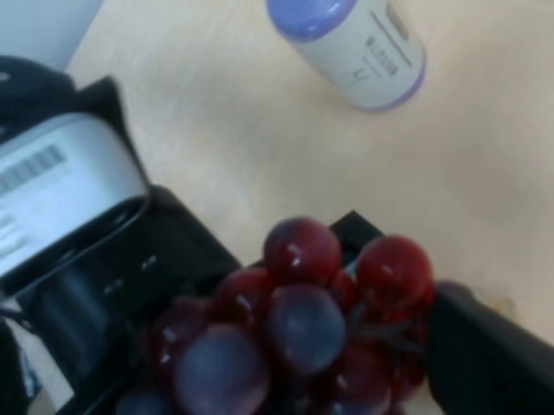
Between the point at (327, 60) and the point at (251, 143), which is at greater depth?

The point at (251, 143)

what depth is the blue lid at
(in centimetres)

21.3 centimetres

Could you check which is nearer to the camera, the point at (153, 170) or the point at (400, 107)?

The point at (400, 107)

